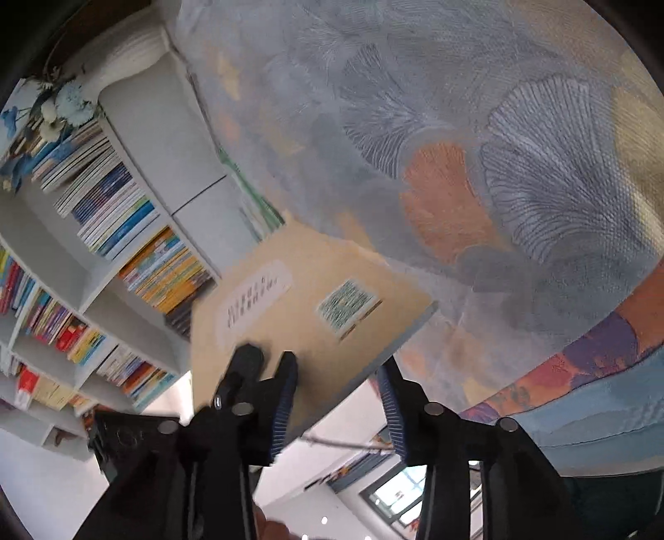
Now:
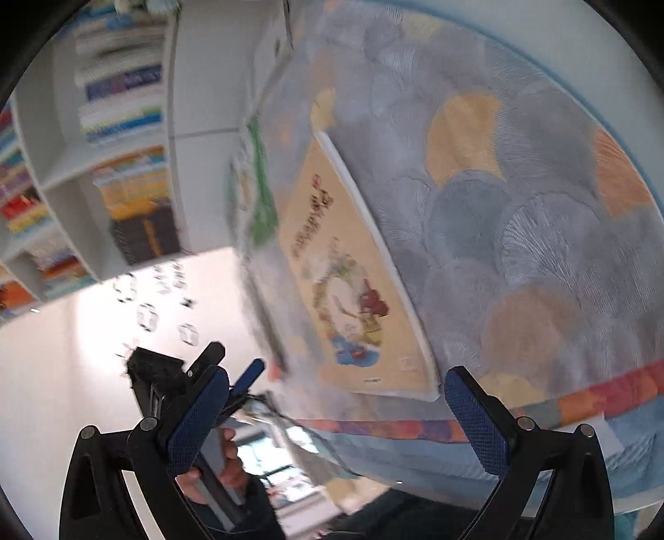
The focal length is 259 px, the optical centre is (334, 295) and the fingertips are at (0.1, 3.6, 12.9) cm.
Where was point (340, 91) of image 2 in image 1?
[222, 45]
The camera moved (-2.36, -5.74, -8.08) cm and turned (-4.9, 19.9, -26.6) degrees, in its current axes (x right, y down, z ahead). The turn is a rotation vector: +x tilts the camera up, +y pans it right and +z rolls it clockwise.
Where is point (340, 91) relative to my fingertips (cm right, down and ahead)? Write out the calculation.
Match in image 1: (222, 45)
Lens distortion: too large to triangulate
Estimated depth ≈ 13.9 cm
Right of the camera ≈ 0.5 cm
Down from the camera ≈ -14.2 cm
Offset = (right, down, depth) − fingertips = (0.5, -14.2, 13.9) − (0.1, 3.6, 12.9) = (0.4, -17.8, 1.0) cm
Between the fingers? no
